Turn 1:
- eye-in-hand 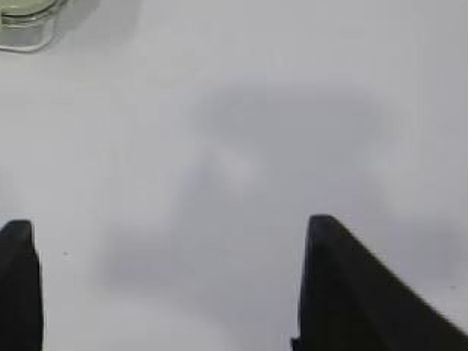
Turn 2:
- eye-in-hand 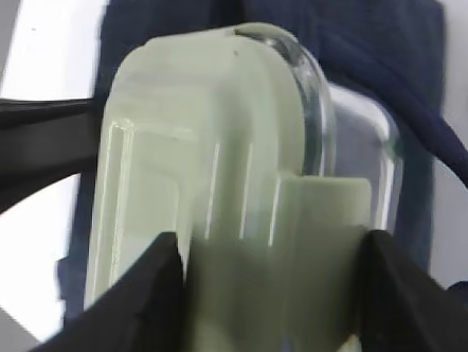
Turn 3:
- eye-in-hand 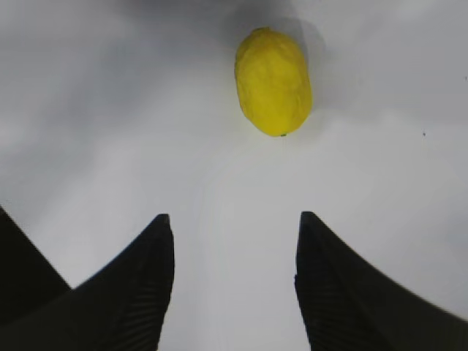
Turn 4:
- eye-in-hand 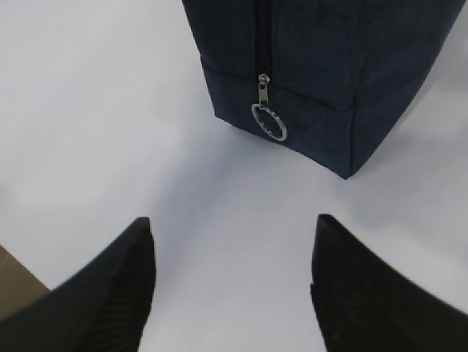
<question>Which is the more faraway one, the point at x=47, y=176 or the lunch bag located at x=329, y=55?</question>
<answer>point at x=47, y=176</answer>
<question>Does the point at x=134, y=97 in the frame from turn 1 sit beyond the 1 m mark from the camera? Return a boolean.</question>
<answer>false</answer>
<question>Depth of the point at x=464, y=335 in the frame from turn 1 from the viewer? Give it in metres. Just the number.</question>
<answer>0.087</answer>
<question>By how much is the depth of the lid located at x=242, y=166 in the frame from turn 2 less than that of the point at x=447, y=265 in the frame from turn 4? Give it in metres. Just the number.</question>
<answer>0.144</answer>
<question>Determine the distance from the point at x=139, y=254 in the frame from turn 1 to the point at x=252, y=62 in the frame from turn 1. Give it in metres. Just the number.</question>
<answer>0.139</answer>
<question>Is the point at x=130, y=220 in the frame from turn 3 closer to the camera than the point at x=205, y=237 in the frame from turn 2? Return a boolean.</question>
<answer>false</answer>
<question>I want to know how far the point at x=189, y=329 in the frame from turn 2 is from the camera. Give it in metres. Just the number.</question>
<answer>0.118</answer>
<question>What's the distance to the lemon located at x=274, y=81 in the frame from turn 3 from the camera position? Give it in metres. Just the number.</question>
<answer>0.222</answer>
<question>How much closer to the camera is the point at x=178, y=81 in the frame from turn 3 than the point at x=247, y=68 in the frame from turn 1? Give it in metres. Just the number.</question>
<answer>0.161</answer>
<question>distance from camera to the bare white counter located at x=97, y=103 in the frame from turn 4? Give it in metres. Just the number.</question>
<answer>0.390</answer>
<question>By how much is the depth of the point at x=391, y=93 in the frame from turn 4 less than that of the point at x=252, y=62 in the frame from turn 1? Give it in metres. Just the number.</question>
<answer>0.204</answer>
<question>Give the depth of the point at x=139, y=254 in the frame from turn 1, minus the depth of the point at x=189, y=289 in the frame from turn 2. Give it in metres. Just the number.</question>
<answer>0.249</answer>
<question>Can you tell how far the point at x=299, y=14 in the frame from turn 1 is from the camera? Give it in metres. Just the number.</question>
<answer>0.459</answer>
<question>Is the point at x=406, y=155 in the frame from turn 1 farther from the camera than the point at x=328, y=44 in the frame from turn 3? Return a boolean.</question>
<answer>true</answer>
